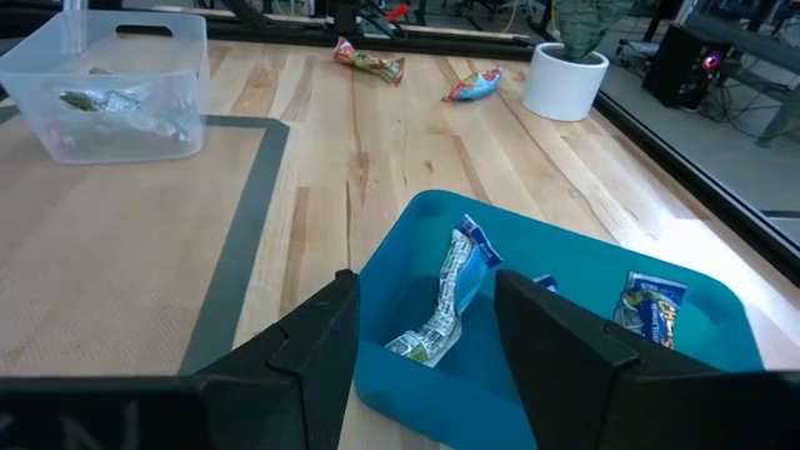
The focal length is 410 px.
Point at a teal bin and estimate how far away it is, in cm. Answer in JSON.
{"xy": [454, 400], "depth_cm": 17.5}
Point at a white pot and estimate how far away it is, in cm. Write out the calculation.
Position in the image: (563, 83)
Opposite edges: (529, 74), (596, 92)
Size in pixels = √((596 - 529)² + (92 - 74)²) = 69 px
True size ≈ 8.9 cm
Distance from the camera = focal length · true size / size in pixels = 410 · 8.9 / 69 = 52.9 cm
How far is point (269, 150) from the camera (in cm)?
40.7
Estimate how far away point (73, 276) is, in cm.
26.1
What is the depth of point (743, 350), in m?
0.19
